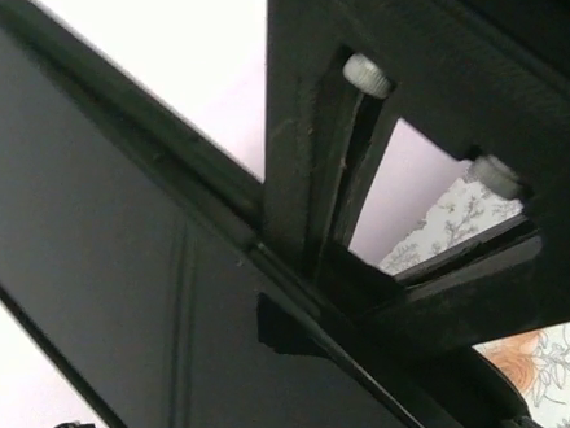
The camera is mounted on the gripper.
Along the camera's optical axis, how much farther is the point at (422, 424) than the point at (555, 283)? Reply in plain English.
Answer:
The depth of the point at (422, 424) minus the depth of the point at (555, 283) comes out to 0.8 inches.
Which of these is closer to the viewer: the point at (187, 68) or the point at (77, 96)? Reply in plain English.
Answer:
Measured from the camera, the closer of the point at (187, 68) and the point at (77, 96) is the point at (77, 96).
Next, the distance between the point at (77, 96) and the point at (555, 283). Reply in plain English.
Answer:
The point at (77, 96) and the point at (555, 283) are 3.5 inches apart.
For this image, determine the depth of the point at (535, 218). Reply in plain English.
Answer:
The point at (535, 218) appears at a camera distance of 2.5 inches.
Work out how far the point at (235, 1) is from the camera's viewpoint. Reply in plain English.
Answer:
The camera is separated from the point at (235, 1) by 14.9 inches.
